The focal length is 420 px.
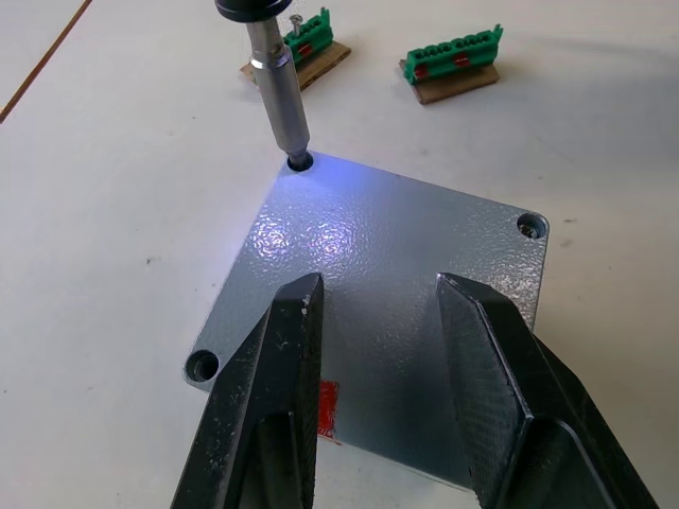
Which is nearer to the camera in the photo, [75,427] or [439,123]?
[75,427]

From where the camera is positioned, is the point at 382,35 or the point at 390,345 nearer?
the point at 390,345

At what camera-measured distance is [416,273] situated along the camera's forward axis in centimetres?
10.7

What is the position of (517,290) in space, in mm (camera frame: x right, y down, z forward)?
(44, 9, 104)

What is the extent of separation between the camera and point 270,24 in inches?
3.35

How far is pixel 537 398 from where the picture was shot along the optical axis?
0.060m

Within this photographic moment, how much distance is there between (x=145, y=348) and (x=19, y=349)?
0.048 meters

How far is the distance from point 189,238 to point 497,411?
14.3 centimetres

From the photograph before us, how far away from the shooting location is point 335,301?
105 millimetres

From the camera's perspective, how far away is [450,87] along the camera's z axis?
205 millimetres

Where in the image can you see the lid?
(393, 276)

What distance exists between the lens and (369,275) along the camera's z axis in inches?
4.23

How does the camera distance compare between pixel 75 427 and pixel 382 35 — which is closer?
pixel 75 427

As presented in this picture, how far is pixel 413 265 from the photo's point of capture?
10.8cm

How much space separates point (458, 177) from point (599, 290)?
73 millimetres

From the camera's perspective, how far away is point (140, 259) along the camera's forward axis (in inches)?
6.70

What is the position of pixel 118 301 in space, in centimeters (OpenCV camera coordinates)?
(-8.7, 1.9, 16.3)

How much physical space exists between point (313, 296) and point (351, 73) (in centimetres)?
16.6
